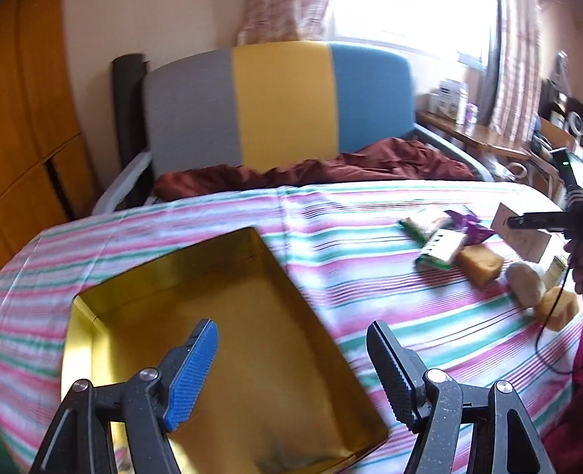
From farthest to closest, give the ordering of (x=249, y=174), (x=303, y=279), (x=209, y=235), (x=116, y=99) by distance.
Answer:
(x=116, y=99) → (x=249, y=174) → (x=209, y=235) → (x=303, y=279)

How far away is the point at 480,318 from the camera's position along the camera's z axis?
243mm

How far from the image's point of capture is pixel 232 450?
0.16m

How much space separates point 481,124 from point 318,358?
1.78 metres

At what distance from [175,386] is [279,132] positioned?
3.096 feet

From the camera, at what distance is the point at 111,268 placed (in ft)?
1.12

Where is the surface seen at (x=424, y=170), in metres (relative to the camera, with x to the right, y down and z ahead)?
(0.399, -0.206, 0.683)

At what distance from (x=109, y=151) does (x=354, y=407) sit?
145.4 cm

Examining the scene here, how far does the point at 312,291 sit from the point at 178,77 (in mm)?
943

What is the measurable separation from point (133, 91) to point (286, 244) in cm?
100.6

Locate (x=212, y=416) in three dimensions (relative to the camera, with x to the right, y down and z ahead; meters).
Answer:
(-0.073, 0.162, 0.183)

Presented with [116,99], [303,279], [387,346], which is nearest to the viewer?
[387,346]

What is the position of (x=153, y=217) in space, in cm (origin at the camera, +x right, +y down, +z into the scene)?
(-27.0, -4.2, 44.7)

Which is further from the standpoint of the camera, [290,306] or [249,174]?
[249,174]

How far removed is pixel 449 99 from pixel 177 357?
148.2cm

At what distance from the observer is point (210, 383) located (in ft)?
0.69

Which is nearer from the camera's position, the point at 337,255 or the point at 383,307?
the point at 383,307

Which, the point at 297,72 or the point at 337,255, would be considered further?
the point at 297,72

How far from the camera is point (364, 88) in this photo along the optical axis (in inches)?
33.90

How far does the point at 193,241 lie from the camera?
38.1 cm

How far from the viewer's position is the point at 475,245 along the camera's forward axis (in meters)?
0.32

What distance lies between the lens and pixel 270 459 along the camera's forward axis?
0.15 m

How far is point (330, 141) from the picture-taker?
94.2cm
